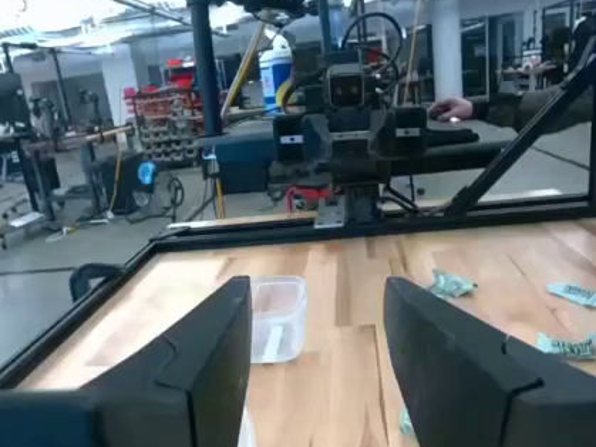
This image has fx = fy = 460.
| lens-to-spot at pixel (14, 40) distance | 3606 mm |
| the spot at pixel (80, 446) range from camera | 34 mm |
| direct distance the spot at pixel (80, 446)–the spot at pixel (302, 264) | 477 mm |
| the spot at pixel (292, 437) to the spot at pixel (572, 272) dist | 301 mm |
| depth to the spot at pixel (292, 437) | 294 mm |
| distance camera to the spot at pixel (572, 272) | 429 mm |
